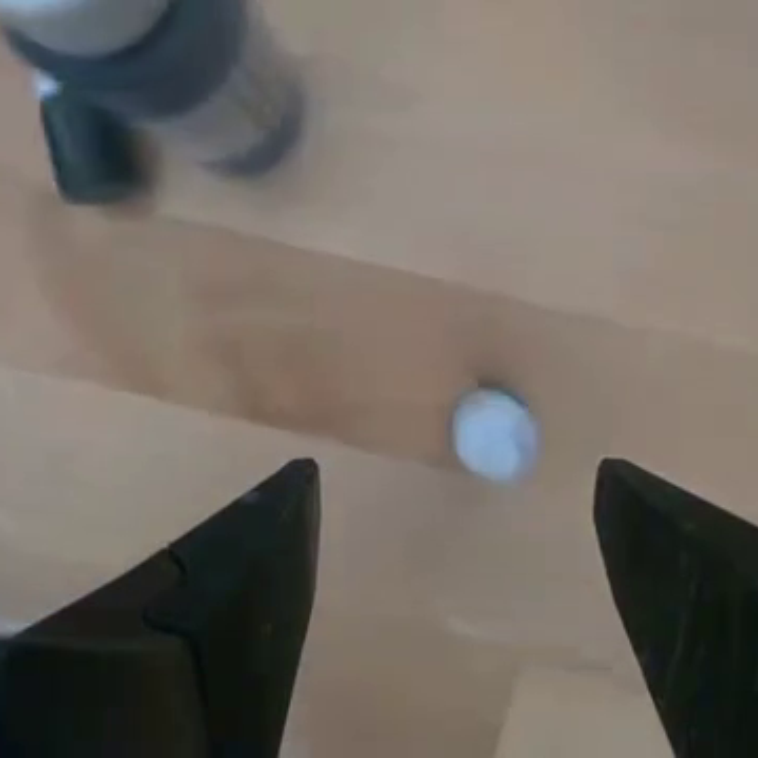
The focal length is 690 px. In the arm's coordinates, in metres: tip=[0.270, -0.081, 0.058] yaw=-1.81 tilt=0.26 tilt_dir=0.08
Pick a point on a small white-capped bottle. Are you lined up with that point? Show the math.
Small white-capped bottle: at (493, 434)
Spot straight below the gripper: (472, 434)
Error right in the image ~ 0.004 m
Error up in the image ~ 0.000 m
Image right, in the arm's axes = (cos(yaw), sin(yaw)) = (cos(-1.81), sin(-1.81)) = (-0.237, -0.972)
Image up, in the arm's axes = (-sin(yaw), cos(yaw)) = (0.972, -0.237)
Move = error right * image right + error up * image up = 0.004 * (-0.237, -0.972) + 0.000 * (0.972, -0.237) = (-0.001, -0.004) m
Goal = tip + move = (0.270, -0.081) + (-0.001, -0.004) = (0.269, -0.085) m
Distance to move = sqrt((-0.001)**2 + (-0.004)**2) = 0.004 m
Lined up (within 0.02 m)? 0.004 < 0.02, so yes
